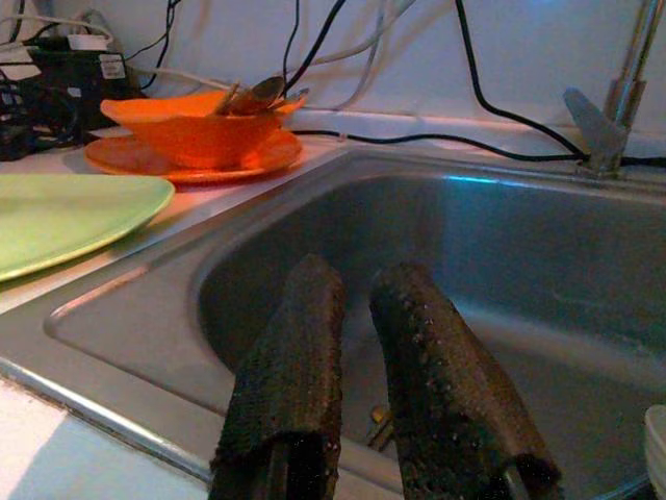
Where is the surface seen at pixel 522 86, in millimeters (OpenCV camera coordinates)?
(211, -175, 451)

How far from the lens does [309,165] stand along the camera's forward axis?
0.450 m

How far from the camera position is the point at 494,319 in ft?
1.471

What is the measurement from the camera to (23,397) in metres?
0.152

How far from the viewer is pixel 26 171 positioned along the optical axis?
422mm

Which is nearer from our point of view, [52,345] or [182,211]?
[52,345]

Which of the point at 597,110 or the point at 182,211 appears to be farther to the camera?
the point at 597,110

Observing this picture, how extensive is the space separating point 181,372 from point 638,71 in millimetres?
450

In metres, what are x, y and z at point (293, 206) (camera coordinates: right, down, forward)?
(-0.031, -0.032, 0.343)

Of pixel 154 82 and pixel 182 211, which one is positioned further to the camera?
pixel 154 82

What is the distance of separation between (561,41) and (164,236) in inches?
16.82

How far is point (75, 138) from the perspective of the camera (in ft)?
1.721

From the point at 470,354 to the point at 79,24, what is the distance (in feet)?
2.740

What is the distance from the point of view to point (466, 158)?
0.465 m

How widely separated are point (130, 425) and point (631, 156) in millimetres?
509

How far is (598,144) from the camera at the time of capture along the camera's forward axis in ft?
1.254

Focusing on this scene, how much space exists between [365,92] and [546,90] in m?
0.213

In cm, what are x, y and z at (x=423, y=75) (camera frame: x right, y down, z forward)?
(11.1, -20.6, 49.8)

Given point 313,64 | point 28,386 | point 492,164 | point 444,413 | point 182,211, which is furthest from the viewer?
point 313,64

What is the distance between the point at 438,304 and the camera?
0.253 feet

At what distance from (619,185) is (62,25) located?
0.829m

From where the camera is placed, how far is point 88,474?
126 mm

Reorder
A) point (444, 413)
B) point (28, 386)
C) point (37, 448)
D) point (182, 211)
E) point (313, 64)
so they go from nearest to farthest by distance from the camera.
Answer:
point (444, 413)
point (37, 448)
point (28, 386)
point (182, 211)
point (313, 64)
